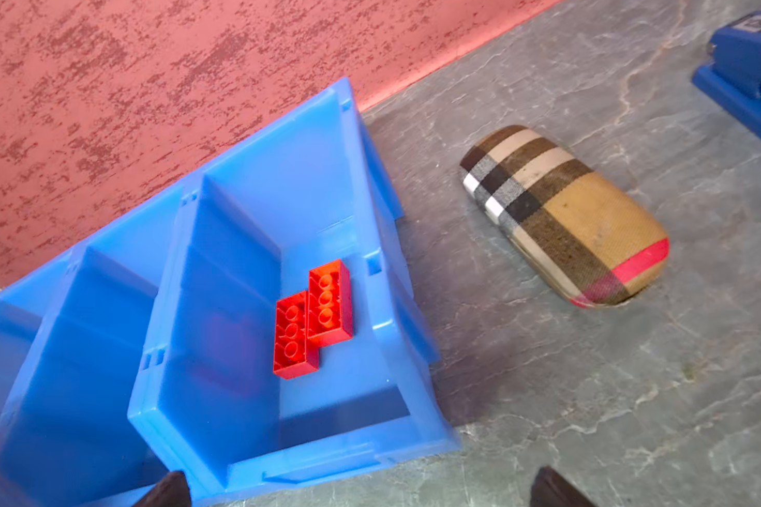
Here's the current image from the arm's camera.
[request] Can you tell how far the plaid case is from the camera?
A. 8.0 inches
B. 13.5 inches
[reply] A
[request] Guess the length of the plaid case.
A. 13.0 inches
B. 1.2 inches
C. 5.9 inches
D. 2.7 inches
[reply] C
